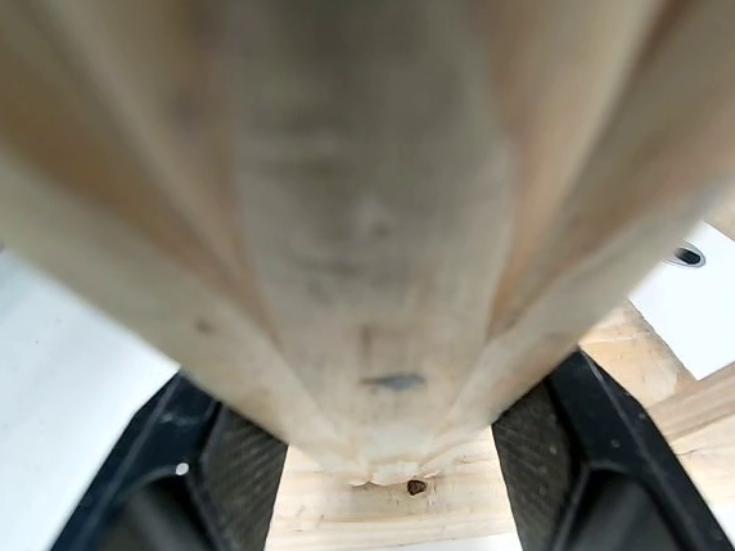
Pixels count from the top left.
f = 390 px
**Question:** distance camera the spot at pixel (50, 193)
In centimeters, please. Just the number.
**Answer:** 4.2

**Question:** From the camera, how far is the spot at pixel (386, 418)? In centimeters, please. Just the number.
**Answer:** 6.6

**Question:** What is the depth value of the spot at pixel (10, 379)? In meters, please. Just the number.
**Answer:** 0.230

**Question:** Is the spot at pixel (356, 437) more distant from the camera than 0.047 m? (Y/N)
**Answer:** Y

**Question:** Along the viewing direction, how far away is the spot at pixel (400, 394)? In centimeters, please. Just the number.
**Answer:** 6.2

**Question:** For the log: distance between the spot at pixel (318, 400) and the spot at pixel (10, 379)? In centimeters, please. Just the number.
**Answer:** 26.1

